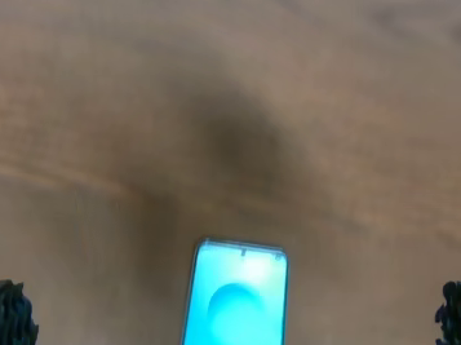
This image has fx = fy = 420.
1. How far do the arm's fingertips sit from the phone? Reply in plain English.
Something like 20.7 cm.
